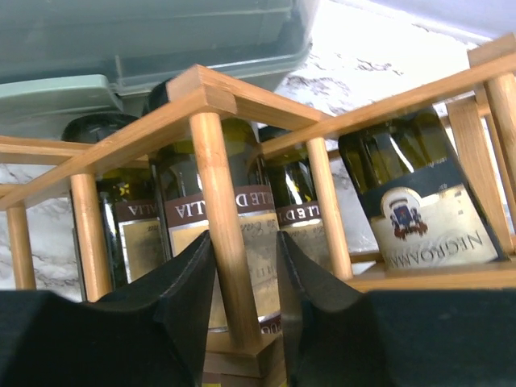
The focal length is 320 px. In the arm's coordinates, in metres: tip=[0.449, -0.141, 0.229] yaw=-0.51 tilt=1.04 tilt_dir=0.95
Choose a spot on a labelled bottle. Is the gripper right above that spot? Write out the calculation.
Labelled bottle: pixel (289, 172)
Spot straight below the gripper: (243, 238)
Error right in the image ≈ 0.038 m
Error up in the image ≈ 0.047 m
Image right, in the arm's axes = (cos(yaw), sin(yaw)) = (cos(-0.51), sin(-0.51)) = (0.873, -0.488)
Image up, in the arm's axes = (-sin(yaw), cos(yaw)) = (0.488, 0.873)
Move = error right × image right + error up × image up = 0.038 × (0.873, -0.488) + 0.047 × (0.488, 0.873) = (0.056, 0.022) m
Goal = tip + move = (0.449, -0.141) + (0.056, 0.022) = (0.505, -0.119) m
Distance to move = √(0.056² + 0.022²) = 0.060 m
Lined up (within 0.02 m)? 0.060 ≥ 0.02, so no
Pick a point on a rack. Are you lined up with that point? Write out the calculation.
Rack: pixel (205, 96)
Spot straight below the gripper: (243, 238)
Error right in the image ≈ -0.022 m
Error up in the image ≈ 0.053 m
Image right, in the arm's axes = (cos(yaw), sin(yaw)) = (cos(-0.51), sin(-0.51)) = (0.873, -0.488)
Image up, in the arm's axes = (-sin(yaw), cos(yaw)) = (0.488, 0.873)
Move = error right × image right + error up × image up = -0.022 × (0.873, -0.488) + 0.053 × (0.488, 0.873) = (0.007, 0.057) m
Goal = tip + move = (0.449, -0.141) + (0.007, 0.057) = (0.456, -0.084) m
Distance to move = √(0.007² + 0.057²) = 0.057 m
Lined up (within 0.02 m)? 0.057 ≥ 0.02, so no
